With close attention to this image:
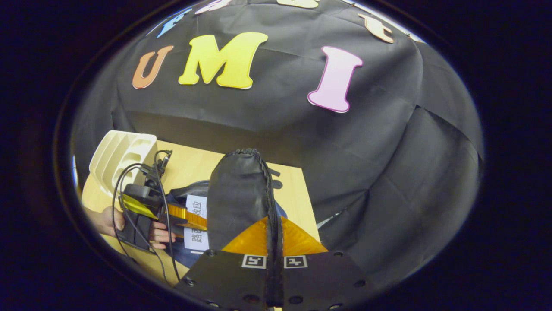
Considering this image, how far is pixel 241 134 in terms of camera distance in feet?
1.964

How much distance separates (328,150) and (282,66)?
0.458m

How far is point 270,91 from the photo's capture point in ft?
1.513

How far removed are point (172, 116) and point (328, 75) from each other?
73.0cm

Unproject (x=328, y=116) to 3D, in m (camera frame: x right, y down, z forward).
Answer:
(0.222, -0.235, 0.503)

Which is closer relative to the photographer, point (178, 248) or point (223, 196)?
point (223, 196)

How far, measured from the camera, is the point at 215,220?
149 millimetres

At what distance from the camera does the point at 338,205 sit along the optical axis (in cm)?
83.0

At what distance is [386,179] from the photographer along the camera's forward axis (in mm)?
574

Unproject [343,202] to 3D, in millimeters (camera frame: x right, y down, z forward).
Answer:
(445, 240, 806)

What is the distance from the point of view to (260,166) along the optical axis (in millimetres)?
172

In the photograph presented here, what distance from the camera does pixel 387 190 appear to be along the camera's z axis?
0.553 m

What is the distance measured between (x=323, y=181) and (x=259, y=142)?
0.413m

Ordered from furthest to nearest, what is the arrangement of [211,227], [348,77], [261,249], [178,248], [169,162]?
[169,162]
[348,77]
[178,248]
[211,227]
[261,249]

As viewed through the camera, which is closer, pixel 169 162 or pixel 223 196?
pixel 223 196

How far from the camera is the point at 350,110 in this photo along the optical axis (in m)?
0.470

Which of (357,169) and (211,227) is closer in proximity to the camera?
(211,227)

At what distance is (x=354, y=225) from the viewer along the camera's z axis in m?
0.719

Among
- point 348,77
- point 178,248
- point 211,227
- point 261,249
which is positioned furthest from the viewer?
point 348,77

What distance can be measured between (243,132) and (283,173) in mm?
299

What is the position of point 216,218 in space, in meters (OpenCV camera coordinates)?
(-0.067, 0.067, 0.150)

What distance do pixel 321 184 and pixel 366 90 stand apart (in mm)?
588

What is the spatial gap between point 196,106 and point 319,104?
520 mm
